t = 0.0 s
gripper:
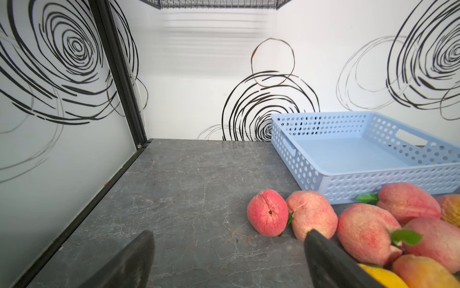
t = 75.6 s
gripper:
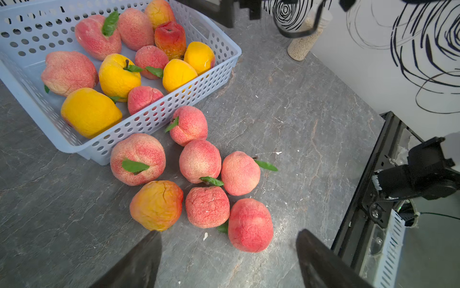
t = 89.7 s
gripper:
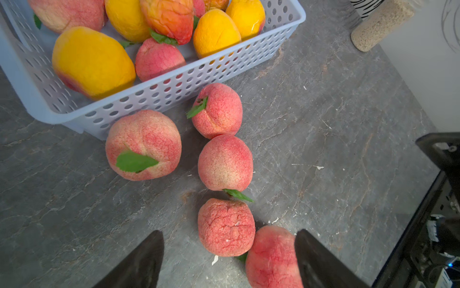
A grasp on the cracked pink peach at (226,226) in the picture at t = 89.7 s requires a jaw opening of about seven centimetres.
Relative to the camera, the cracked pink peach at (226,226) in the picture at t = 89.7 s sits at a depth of seventeen centimetres.
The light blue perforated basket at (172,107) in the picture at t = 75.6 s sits twenty-nine centimetres from the camera.
